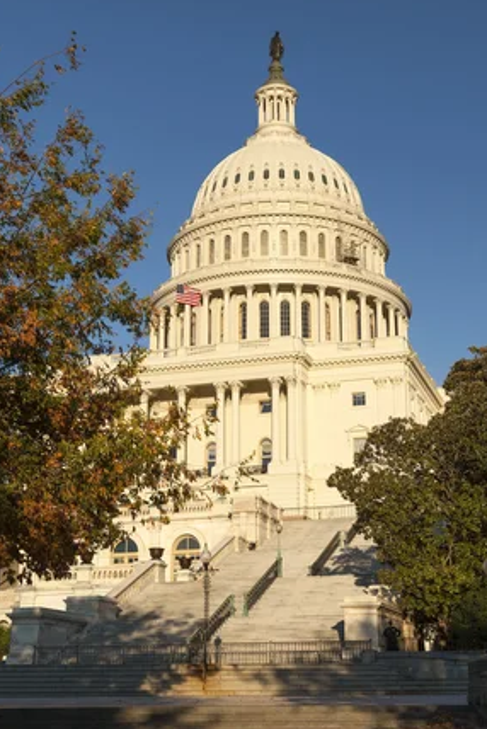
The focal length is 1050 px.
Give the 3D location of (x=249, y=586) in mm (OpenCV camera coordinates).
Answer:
(250, 9202, 43663)

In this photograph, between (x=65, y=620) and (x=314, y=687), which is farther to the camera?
(x=65, y=620)

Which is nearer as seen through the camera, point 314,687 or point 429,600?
point 314,687

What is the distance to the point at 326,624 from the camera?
1514 inches

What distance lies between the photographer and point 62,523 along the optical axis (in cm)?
1567

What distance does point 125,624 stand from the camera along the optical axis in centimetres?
3998

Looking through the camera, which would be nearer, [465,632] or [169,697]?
[169,697]

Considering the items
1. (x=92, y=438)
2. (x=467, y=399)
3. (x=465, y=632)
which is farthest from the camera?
(x=467, y=399)

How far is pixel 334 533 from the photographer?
186ft

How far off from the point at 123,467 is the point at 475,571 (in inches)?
922

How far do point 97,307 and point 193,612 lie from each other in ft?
85.1

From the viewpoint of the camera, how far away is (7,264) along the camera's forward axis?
622 inches

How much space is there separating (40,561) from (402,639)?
23.6 metres

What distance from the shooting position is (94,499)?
15717 mm

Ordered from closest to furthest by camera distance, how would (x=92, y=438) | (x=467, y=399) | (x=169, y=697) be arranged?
1. (x=92, y=438)
2. (x=169, y=697)
3. (x=467, y=399)

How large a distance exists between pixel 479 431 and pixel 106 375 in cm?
2498

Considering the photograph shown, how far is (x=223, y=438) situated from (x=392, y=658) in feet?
158

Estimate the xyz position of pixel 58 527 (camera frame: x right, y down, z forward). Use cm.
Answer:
(-274, 241, 1569)

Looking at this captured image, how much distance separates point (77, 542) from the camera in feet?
55.9

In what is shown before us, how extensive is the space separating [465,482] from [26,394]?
2647cm

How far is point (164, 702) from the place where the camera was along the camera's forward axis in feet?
78.7

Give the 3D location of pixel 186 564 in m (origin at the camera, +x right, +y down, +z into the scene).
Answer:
(-2.58, 9.04, 47.68)

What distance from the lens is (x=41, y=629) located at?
36.3 metres
